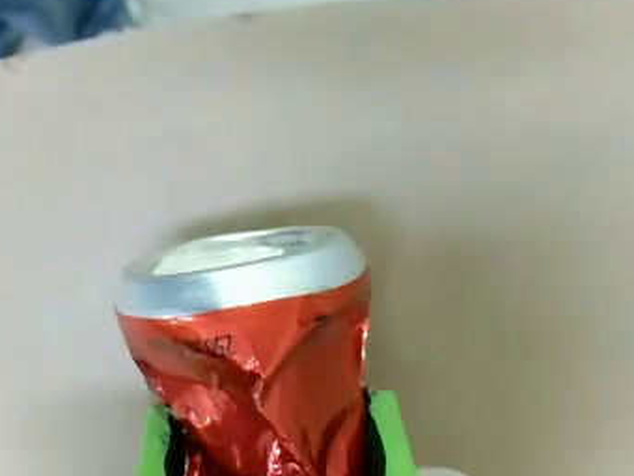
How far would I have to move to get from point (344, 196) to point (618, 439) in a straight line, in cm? approx 9.7 cm
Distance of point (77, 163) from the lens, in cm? Approximately 15.8 cm.
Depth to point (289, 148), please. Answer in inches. Looks like 6.2 in.
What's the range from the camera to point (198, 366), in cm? Roughly 11.7 cm.
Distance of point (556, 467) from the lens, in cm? The camera is 16.6 cm from point (556, 467).
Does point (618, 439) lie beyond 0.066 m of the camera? yes
